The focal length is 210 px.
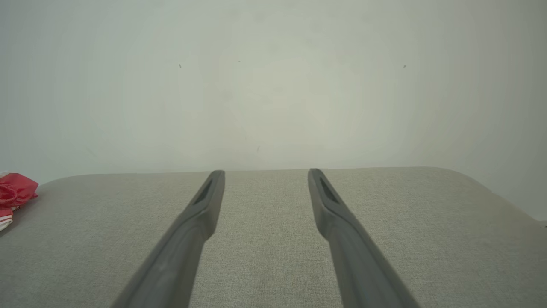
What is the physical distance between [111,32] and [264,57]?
16.80 inches

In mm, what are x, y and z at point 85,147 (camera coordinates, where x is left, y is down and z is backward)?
(649, -75, -698)

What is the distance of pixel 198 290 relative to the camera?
0.220 meters

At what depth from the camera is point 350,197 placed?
1.148ft

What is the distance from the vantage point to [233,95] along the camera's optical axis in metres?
0.577

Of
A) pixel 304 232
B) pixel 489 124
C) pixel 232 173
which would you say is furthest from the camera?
pixel 489 124

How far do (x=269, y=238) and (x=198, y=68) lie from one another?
1.648 ft

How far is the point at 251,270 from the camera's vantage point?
0.782 ft

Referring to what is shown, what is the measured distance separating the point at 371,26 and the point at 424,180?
14.65 inches

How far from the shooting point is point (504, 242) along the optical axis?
242 mm

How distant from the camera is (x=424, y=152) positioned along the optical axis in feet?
1.905

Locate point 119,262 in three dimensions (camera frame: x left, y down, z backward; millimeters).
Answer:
(197, 118, -259)

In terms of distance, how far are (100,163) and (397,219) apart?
0.897 metres

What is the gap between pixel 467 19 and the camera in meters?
0.453

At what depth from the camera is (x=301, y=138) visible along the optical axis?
1.980ft

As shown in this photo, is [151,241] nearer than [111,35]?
Yes

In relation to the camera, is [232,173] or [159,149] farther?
[159,149]
